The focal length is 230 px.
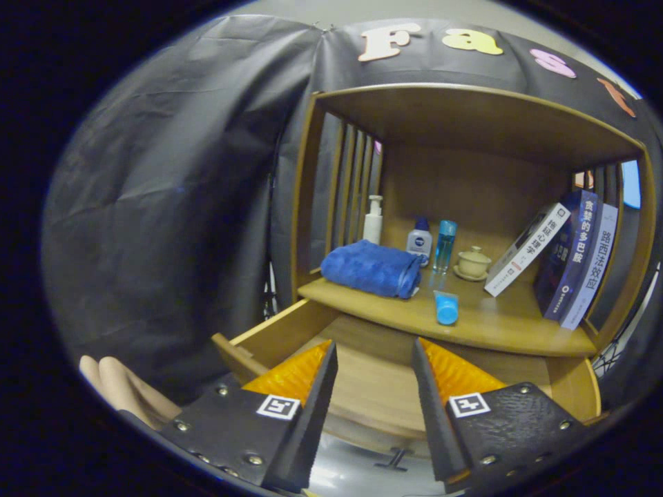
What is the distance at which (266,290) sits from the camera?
84.1 centimetres

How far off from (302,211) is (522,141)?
0.468m

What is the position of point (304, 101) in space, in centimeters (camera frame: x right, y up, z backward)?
(-14.0, 64.3, -68.7)

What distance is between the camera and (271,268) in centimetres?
84.0

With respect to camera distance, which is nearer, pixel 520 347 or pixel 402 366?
pixel 520 347

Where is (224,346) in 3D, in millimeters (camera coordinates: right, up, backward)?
(-150, -144, -251)

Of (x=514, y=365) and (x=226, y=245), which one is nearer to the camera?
(x=514, y=365)

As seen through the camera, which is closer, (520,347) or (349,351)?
(520,347)

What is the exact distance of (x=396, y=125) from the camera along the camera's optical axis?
0.416 m

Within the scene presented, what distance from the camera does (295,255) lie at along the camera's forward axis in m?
0.376

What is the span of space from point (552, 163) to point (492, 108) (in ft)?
0.993

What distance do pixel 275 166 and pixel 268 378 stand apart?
793 mm

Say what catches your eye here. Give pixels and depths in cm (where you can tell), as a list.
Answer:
- wooden drawer [275,335]: 33.8 cm
- tall clear blue bottle [444,245]
- countertop [503,324]: 26.6 cm
- small lidded ceramic cup [472,264]: 43.6 cm
- small blue bottle [446,307]: 27.7 cm
- folded blue towel [372,268]: 38.0 cm

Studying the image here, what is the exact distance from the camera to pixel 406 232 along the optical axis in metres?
0.630

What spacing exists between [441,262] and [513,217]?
0.249 m

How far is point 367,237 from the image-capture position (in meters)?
0.580

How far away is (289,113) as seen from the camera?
2.328ft

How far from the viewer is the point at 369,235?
0.575 meters
